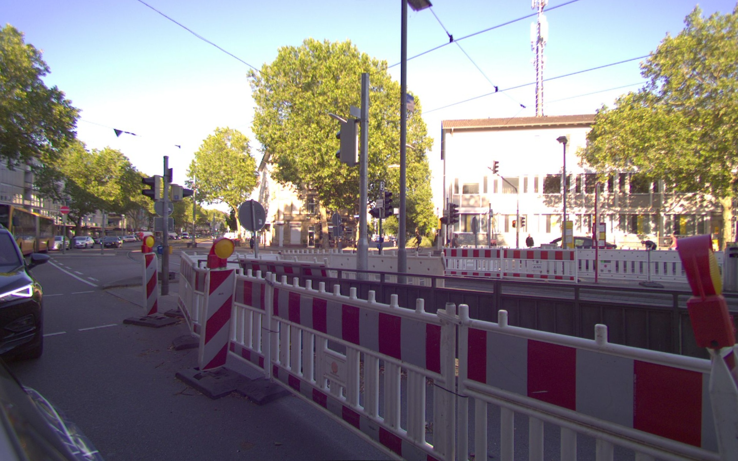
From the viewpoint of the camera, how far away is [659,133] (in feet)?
79.6

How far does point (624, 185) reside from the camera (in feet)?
116

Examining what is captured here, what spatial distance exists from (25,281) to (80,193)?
70.4 meters

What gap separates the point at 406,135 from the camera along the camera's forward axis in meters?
4.82

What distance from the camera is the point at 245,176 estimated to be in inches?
2292

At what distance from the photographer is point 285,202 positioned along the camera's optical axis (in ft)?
177

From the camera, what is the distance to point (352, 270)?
5791 mm

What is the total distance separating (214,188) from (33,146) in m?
27.6

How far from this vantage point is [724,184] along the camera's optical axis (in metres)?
26.5

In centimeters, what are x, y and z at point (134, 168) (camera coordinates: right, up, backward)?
(-4302, 1120, -7219)

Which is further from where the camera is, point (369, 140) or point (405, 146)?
point (369, 140)

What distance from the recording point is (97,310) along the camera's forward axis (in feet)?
25.0

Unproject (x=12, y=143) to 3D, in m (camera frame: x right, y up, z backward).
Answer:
(-30.44, 7.28, -33.30)

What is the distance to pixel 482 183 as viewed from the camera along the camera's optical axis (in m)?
37.9

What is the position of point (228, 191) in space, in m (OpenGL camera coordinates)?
(-22.16, 5.97, -63.01)

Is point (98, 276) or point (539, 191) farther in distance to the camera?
point (539, 191)

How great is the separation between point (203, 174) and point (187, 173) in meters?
7.26

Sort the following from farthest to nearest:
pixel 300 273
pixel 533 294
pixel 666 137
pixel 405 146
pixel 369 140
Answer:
pixel 666 137 → pixel 533 294 → pixel 300 273 → pixel 369 140 → pixel 405 146

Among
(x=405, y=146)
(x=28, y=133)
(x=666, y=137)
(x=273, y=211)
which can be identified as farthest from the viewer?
(x=273, y=211)

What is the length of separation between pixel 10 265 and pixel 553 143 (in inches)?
1649

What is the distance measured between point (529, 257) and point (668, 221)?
32909 millimetres

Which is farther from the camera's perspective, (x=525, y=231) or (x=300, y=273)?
(x=525, y=231)

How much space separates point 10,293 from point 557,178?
43.9 metres
